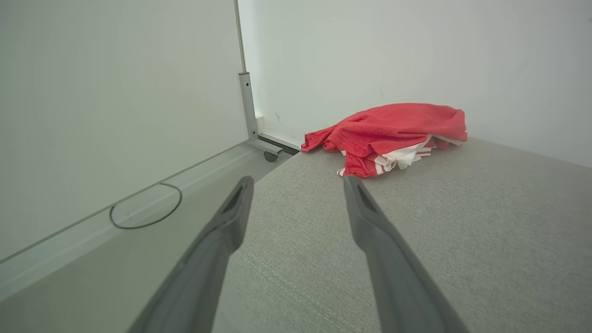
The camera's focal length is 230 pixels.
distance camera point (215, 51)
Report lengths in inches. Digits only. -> 31.7
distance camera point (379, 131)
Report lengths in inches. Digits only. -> 13.1
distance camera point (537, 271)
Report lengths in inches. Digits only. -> 8.6
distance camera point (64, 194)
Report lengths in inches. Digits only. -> 24.8
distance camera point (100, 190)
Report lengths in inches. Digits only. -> 27.4
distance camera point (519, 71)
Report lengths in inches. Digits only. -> 19.9
